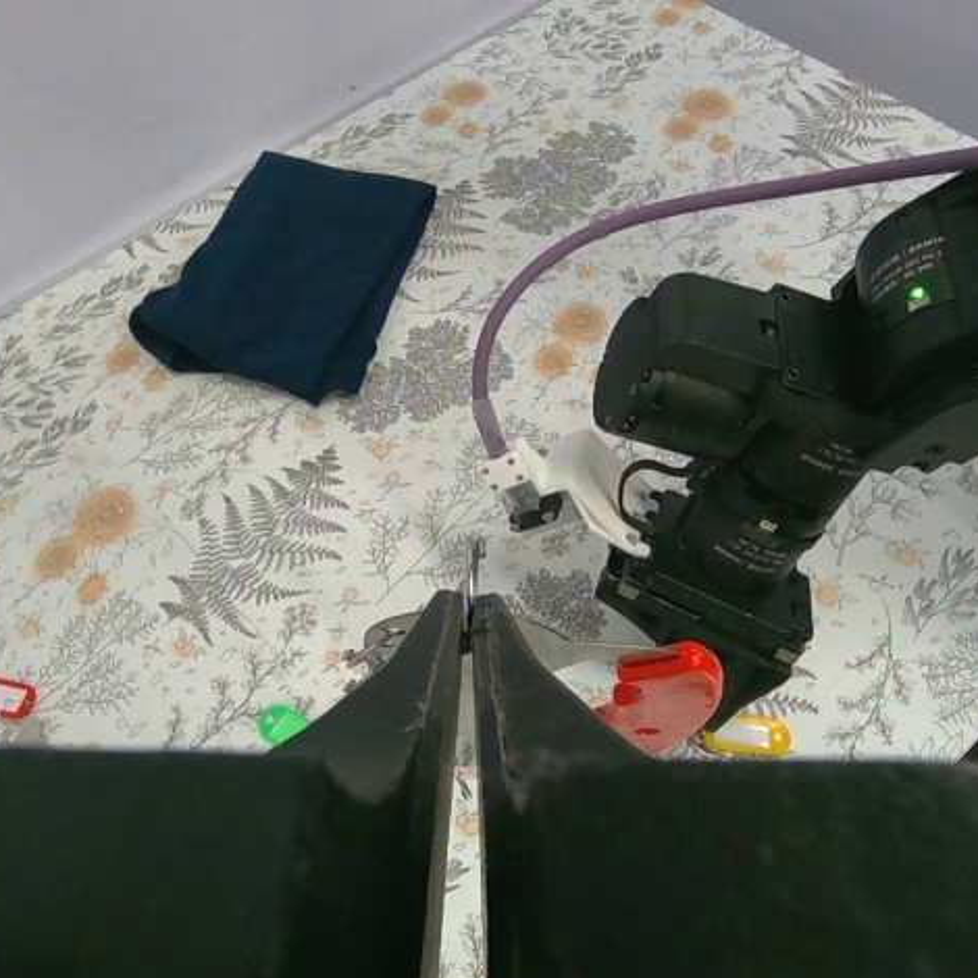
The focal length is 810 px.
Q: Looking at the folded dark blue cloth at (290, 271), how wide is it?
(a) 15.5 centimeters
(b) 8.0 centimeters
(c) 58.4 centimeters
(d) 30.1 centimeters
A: (a)
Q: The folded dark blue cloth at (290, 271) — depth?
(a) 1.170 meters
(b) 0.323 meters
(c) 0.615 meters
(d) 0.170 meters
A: (c)
